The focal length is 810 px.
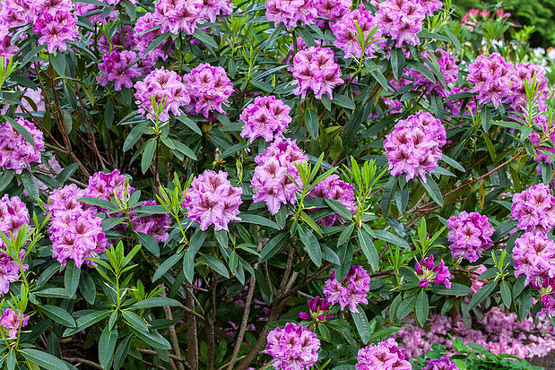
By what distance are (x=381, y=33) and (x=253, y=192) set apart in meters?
0.70

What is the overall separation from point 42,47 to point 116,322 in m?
0.88

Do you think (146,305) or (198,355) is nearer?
(146,305)

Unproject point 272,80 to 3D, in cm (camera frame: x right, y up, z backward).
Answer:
(-2, 35, -273)

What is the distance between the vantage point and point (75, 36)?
2.50m

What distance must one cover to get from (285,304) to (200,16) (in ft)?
3.35

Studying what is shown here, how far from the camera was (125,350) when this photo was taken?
92.3 inches

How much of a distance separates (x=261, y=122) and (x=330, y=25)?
0.50 meters

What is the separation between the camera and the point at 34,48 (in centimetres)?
248

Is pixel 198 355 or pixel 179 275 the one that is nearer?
pixel 179 275

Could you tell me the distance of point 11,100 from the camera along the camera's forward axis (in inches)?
94.5

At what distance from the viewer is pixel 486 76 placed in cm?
274

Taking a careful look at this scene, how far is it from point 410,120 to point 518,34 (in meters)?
3.40

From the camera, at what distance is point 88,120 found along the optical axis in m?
2.77

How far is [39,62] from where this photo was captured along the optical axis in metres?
2.58

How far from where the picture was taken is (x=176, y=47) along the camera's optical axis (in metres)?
2.61

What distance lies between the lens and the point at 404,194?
2.53 meters

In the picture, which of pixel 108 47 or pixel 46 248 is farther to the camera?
pixel 108 47

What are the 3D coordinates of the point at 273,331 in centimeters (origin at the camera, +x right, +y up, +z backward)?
(-1, -45, -248)

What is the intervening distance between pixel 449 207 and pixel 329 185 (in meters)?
0.73

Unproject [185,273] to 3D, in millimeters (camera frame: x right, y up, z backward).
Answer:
(-252, -243, -2197)
